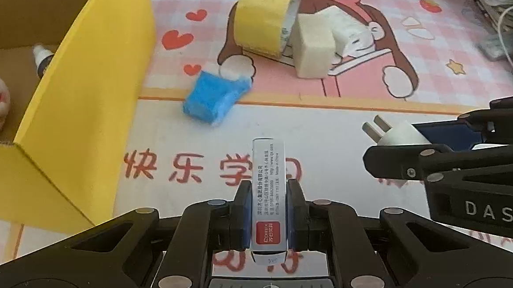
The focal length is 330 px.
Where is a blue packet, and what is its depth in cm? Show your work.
Pixel: (214, 98)
Endpoints: (195, 83), (234, 105)
Apparent size = √((234 - 195)² + (105 - 83)²) = 45 px
Actual size ≈ 3.9 cm
Distance = focal length × actual size / apparent size = 330 × 3.9 / 45 = 28.6 cm
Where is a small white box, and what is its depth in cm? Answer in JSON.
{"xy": [269, 191], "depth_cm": 13.2}
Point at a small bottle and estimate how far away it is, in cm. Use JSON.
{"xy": [42, 57], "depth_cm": 25.8}
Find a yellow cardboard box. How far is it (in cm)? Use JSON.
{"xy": [96, 51], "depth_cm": 18.1}
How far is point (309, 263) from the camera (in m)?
0.20
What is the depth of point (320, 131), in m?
0.27
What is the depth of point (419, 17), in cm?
41.1
